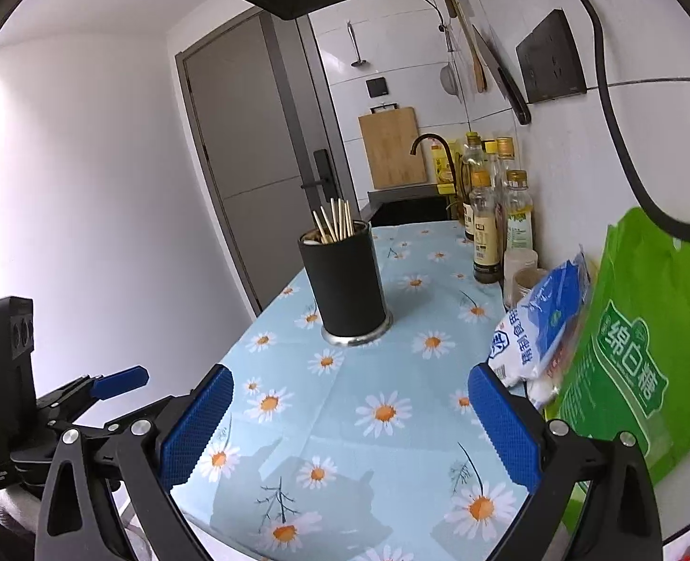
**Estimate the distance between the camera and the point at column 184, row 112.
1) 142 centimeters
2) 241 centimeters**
1

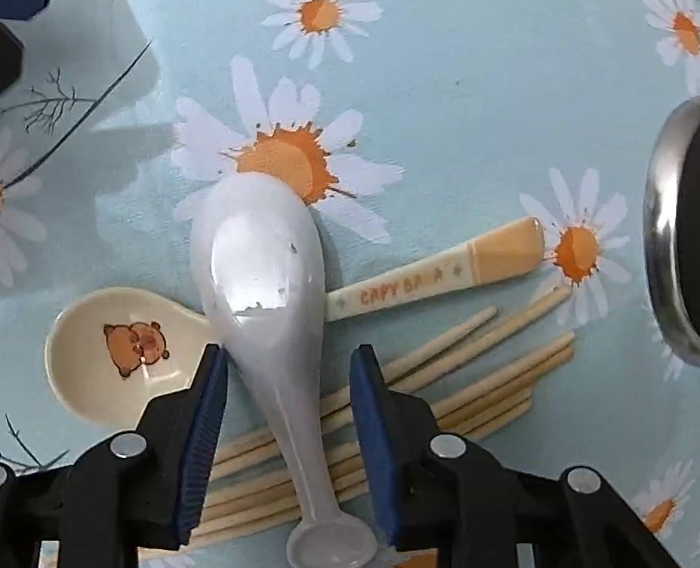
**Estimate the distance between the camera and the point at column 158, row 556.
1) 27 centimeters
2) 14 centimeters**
2

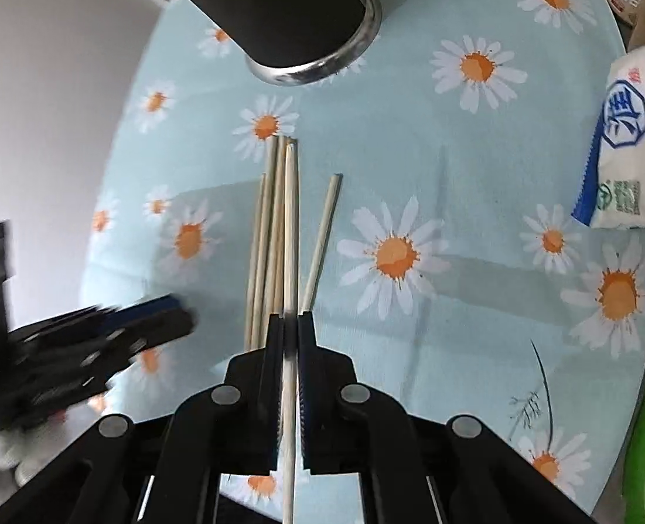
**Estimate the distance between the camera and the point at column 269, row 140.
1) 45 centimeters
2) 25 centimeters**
2

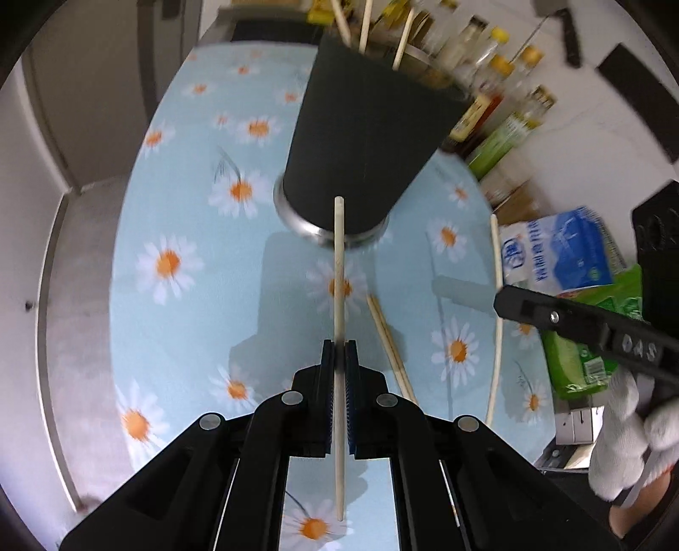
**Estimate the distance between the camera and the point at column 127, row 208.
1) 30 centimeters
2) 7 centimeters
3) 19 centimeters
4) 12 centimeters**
3

